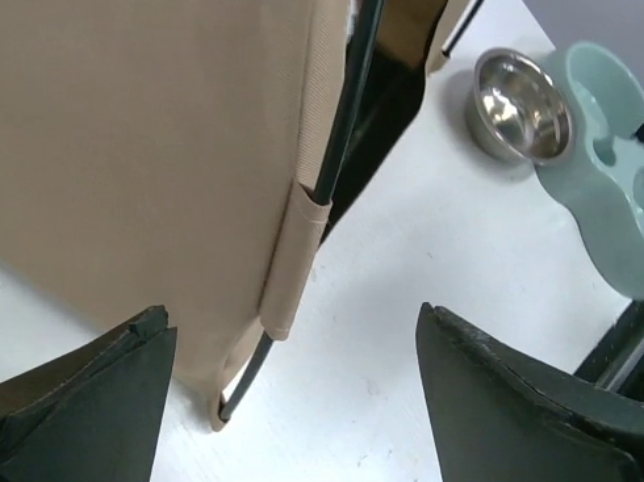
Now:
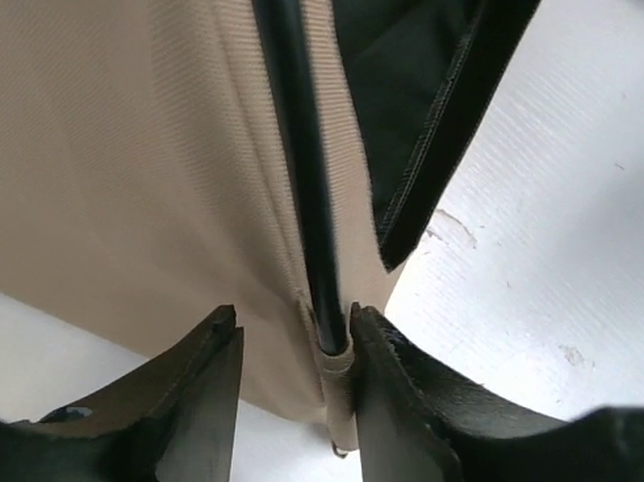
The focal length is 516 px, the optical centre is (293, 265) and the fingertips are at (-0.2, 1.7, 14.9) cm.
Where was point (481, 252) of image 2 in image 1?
[318, 286]
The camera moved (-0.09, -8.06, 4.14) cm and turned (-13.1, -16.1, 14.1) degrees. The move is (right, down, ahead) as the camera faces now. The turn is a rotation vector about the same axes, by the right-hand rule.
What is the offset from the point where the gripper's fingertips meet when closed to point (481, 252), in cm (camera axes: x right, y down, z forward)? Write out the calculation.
Same point in image 1: (318, 286)
Lens distortion: small
Corrected for the turn = (318, 286) rotated by (13.1, 16.1, -14.1) degrees = (460, 139)
Parallax in y = 139 - 252 = -113 px
Pixels from centre = 139 - 265 = -126 px
Depth = (focal length × move down - pixels from centre × move ahead) / parallax = (516 × (-8.06) - (-126) × 4.14) / (-113) = (-4158.96 - (-521.64)) / (-113) = -3637.32 / (-113) = 32.2 cm
Right of the camera ≈ 11.9 cm
Down from the camera ≈ -0.8 cm
Offset = (right, down, depth) - fingertips = (11.9, -0.8, 32.2) - (-0.2, 1.7, 14.9) = (12.1, -2.5, 17.3) cm
Is that point where the fingertips would close? no
